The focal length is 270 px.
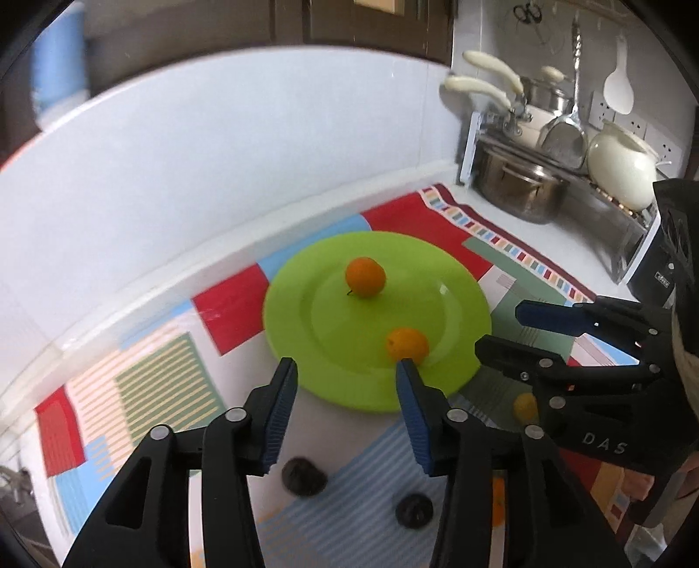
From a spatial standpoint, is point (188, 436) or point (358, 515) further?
point (358, 515)

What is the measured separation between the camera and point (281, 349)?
0.213 metres

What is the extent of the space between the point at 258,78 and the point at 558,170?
457 mm

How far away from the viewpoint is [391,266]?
0.981 feet

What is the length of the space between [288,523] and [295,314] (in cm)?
17.9

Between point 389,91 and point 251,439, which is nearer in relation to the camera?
point 251,439

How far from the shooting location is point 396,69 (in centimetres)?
25.5

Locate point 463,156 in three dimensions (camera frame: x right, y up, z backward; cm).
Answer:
(24.4, 29.2, -46.7)

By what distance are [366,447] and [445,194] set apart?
416 millimetres

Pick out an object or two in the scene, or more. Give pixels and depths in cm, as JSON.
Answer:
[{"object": "smaller orange", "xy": [407, 345], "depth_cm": 19.2}, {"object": "bigger orange", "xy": [365, 283], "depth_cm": 24.5}, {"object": "steel pot", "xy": [520, 192], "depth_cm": 38.0}, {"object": "green plate", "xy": [437, 284], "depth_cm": 27.8}]

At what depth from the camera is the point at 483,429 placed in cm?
6.5

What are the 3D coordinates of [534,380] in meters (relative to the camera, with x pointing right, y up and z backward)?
(0.087, -0.039, -0.098)

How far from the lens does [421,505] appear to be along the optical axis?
0.128m

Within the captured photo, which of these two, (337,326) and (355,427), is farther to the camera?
(337,326)

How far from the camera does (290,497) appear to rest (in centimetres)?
14.8

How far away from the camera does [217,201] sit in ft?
0.765

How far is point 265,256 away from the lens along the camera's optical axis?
293mm

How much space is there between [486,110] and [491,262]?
0.412 meters
